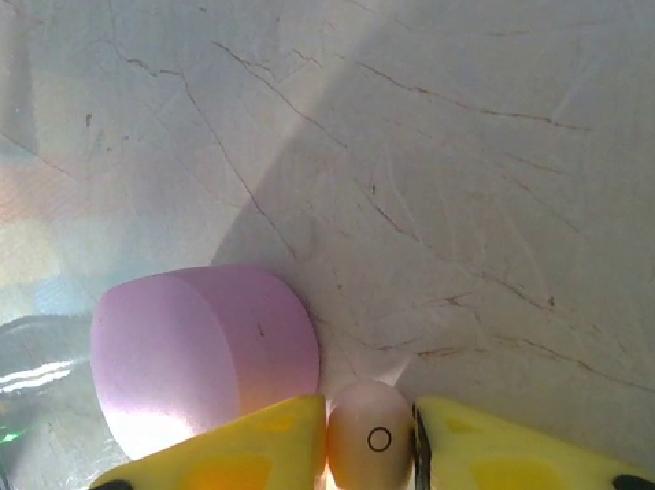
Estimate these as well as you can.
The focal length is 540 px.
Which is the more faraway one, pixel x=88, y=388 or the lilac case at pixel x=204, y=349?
pixel x=88, y=388

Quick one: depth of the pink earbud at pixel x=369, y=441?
8.6 centimetres

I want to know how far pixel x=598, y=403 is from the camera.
7.5 centimetres

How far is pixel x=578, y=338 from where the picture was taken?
7.6 centimetres

